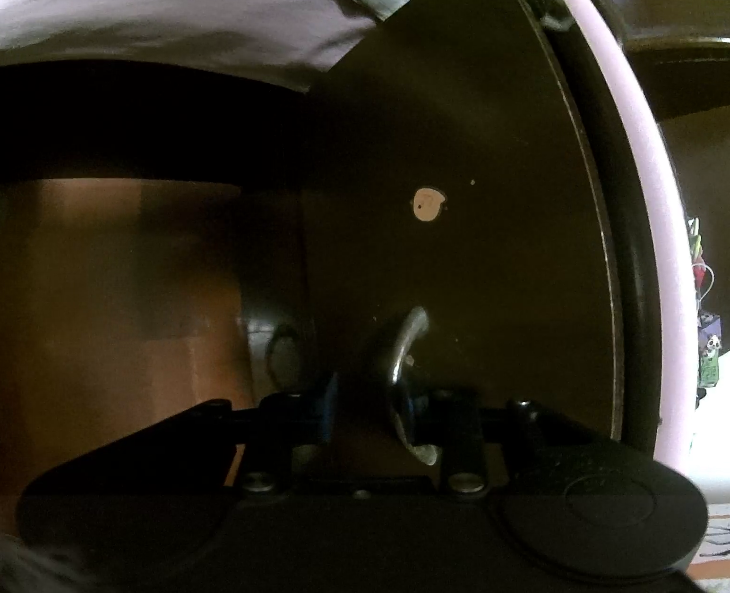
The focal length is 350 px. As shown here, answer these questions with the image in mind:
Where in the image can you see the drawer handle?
[399,363]

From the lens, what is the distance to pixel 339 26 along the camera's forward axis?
0.231 metres

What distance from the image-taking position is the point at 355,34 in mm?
243

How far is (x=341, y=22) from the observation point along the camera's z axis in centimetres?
22.7

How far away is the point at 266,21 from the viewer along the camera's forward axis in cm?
20.9

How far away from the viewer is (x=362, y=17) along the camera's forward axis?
0.738 feet
